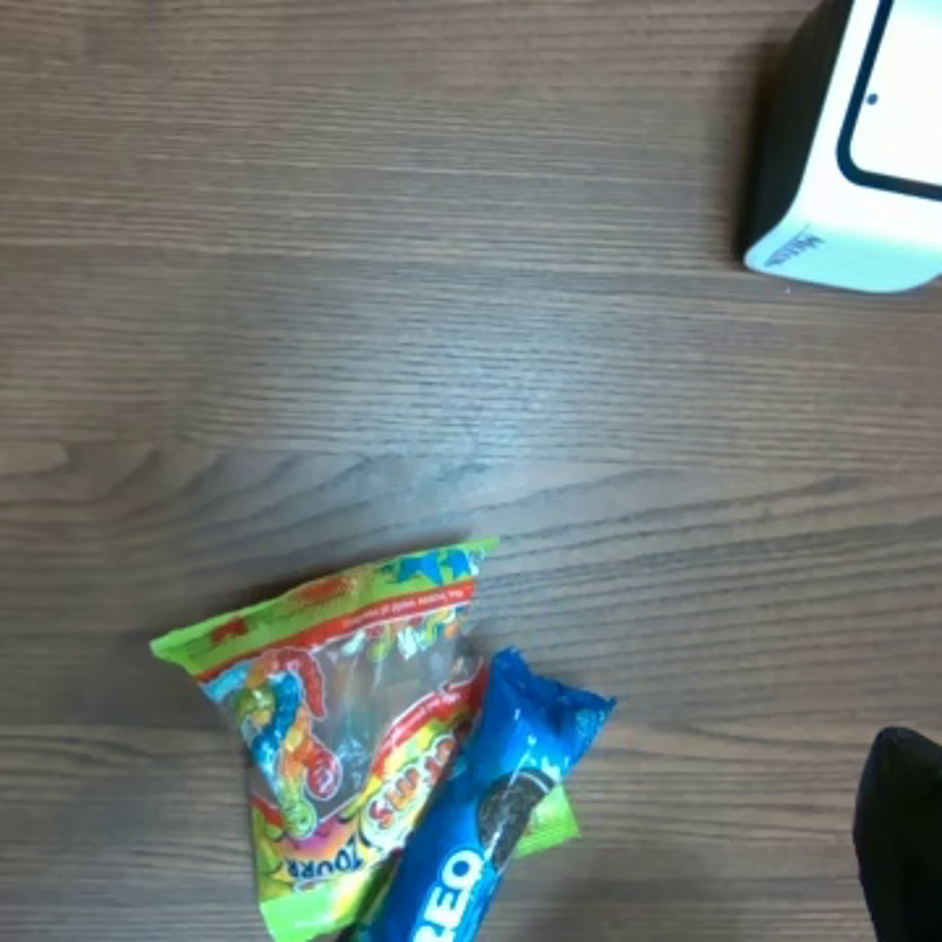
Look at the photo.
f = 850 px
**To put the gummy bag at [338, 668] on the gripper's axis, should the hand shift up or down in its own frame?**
down

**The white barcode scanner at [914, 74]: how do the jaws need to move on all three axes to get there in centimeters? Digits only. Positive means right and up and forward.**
20.7, 6.8, 30.5

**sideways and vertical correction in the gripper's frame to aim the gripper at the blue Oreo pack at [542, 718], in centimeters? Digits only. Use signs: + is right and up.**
5.8, -16.7

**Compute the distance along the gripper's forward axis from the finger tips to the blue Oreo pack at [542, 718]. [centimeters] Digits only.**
19.3

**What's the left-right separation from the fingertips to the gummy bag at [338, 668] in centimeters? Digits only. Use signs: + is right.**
-2.3

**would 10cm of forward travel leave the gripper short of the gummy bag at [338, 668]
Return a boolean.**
True

